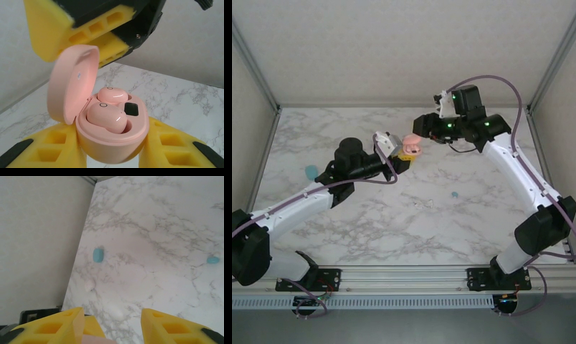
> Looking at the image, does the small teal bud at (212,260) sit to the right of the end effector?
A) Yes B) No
A) Yes
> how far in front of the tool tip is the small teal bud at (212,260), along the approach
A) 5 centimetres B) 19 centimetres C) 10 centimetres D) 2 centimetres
B) 19 centimetres
